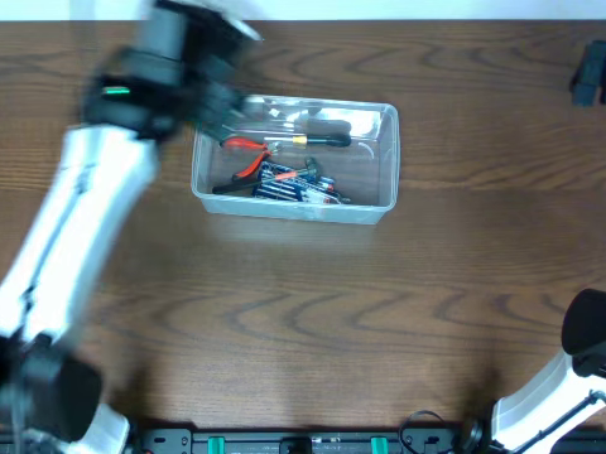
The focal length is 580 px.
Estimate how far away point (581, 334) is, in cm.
49.9
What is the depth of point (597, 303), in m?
0.486
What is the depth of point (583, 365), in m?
0.506
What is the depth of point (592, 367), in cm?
50.5
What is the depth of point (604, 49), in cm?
61.3
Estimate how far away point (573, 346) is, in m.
0.507
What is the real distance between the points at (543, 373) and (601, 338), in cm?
15.7
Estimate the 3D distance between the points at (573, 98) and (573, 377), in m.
0.300
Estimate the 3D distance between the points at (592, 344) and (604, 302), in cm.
3.7
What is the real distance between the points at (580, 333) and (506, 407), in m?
0.204
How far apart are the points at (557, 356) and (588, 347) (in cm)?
10.5
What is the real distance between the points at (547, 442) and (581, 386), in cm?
12.9
